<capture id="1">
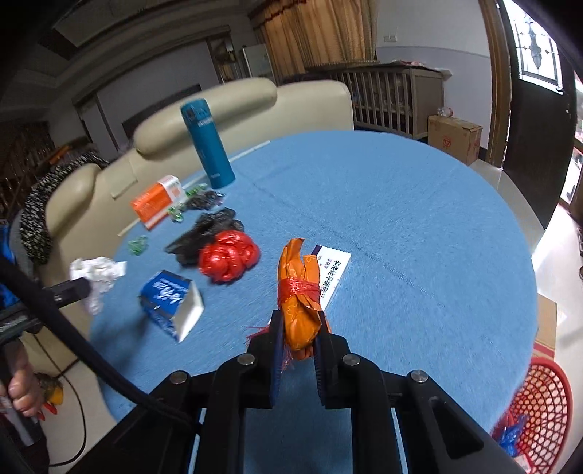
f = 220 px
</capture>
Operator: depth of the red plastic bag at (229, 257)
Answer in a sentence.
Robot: That's 26.5 centimetres.
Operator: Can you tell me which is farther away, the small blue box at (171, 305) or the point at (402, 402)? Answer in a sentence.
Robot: The small blue box at (171, 305) is farther.
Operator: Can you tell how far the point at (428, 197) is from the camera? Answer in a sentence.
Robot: I'd estimate 32.2 centimetres.
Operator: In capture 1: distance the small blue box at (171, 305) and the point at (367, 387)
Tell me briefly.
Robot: Close to 23.4 centimetres.
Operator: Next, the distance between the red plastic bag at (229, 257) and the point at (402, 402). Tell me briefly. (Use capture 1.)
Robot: Straight line: 24.1 centimetres.
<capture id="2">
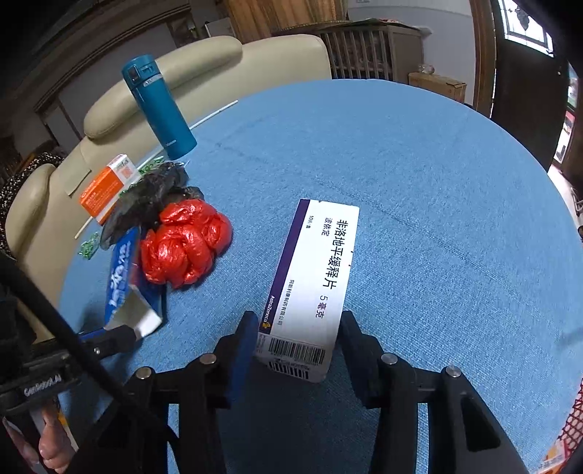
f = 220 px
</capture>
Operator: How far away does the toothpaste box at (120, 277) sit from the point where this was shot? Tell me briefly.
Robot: Estimated at 13.6 centimetres.
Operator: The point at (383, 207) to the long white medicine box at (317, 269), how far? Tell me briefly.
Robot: approx 8.5 centimetres
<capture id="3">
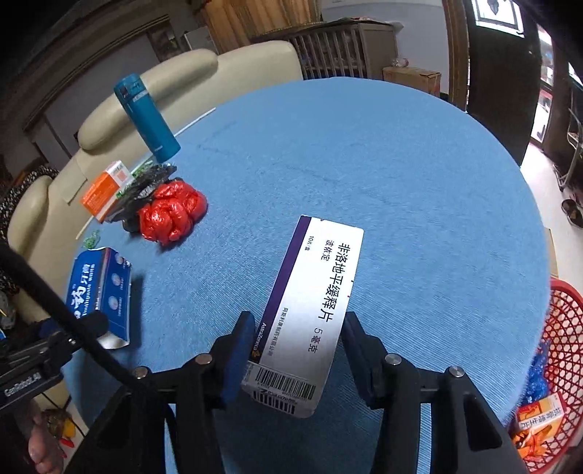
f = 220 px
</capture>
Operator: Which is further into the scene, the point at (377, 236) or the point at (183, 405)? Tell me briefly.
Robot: Looks like the point at (377, 236).
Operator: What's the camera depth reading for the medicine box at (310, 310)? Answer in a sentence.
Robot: It's 10.7 centimetres away.
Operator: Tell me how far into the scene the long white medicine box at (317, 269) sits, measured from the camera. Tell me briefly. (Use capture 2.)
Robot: Depth: 13.2 centimetres.
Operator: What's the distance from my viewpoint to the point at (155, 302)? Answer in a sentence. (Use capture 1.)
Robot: I'd estimate 23.3 centimetres.
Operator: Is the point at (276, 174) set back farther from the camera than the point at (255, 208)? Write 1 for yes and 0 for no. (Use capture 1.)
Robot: 1
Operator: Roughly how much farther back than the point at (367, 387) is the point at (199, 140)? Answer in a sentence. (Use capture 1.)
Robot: Depth difference is 35.3 centimetres.
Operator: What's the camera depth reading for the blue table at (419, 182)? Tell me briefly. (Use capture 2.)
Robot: 17.9 centimetres or so.
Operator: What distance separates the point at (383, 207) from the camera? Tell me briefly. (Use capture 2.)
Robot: Approximately 17.1 centimetres.
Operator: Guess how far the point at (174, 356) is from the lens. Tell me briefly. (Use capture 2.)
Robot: 13.8 centimetres, roughly.
